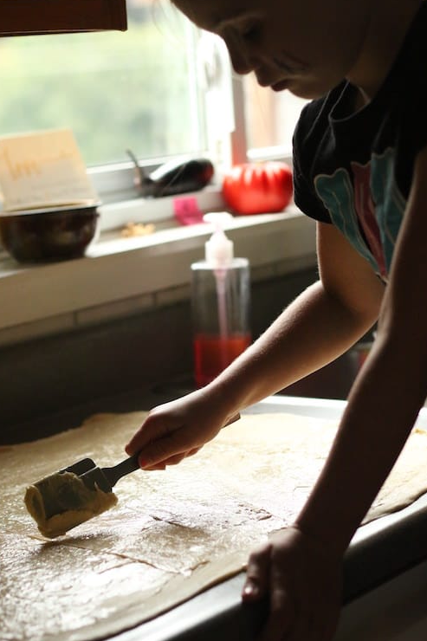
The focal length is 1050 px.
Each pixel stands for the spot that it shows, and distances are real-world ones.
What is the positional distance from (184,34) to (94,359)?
727 mm

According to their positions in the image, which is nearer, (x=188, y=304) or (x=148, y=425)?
(x=148, y=425)

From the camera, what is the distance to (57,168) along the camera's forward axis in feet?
5.58

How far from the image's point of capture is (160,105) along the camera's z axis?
2.03 meters

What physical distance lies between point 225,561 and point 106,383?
0.74 metres

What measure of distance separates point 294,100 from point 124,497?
4.12 ft

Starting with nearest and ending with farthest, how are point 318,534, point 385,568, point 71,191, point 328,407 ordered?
point 318,534 < point 385,568 < point 328,407 < point 71,191

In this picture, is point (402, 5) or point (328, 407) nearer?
point (402, 5)

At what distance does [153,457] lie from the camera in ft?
3.60

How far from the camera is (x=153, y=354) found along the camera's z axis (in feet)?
5.69

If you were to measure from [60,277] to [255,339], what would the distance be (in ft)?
1.52

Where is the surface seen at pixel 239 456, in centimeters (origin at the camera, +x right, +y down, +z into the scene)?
(3, 16, 126)

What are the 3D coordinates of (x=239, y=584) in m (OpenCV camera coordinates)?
(0.02, 0.23, 0.90)

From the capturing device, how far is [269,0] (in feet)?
2.70

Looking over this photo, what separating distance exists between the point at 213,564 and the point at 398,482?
27 centimetres

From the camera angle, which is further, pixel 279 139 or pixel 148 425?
pixel 279 139

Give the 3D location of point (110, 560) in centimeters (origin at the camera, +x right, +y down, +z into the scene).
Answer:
(-10, 22, 97)

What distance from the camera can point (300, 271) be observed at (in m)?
1.98

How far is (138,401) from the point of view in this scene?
1.60 metres

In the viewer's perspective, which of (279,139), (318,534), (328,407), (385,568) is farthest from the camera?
(279,139)

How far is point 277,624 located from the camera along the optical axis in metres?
0.81

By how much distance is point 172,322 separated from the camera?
1.77m

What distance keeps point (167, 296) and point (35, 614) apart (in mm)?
906
